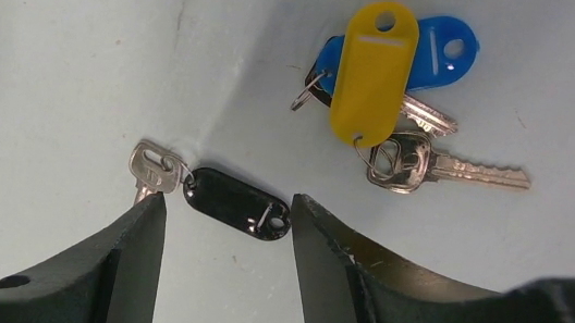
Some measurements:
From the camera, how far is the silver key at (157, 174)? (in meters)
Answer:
0.189 meters
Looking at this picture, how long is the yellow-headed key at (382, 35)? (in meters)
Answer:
0.047 meters
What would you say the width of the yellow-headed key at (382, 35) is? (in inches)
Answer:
0.8 inches
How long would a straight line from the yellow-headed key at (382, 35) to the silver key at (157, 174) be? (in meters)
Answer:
0.109 meters
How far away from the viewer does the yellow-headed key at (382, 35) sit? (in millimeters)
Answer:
132 millimeters
